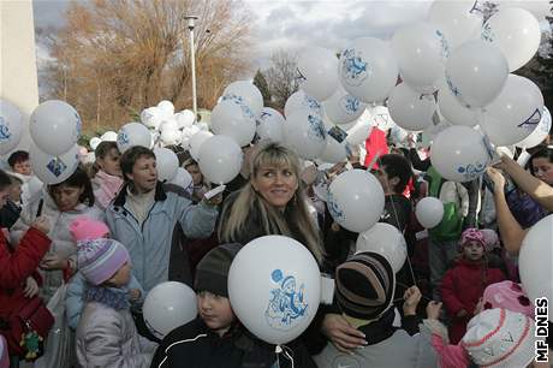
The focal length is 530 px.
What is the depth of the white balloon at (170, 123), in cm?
947.7
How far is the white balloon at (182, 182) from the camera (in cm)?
483.0
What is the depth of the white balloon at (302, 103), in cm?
468.2
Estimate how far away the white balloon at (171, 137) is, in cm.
901.2
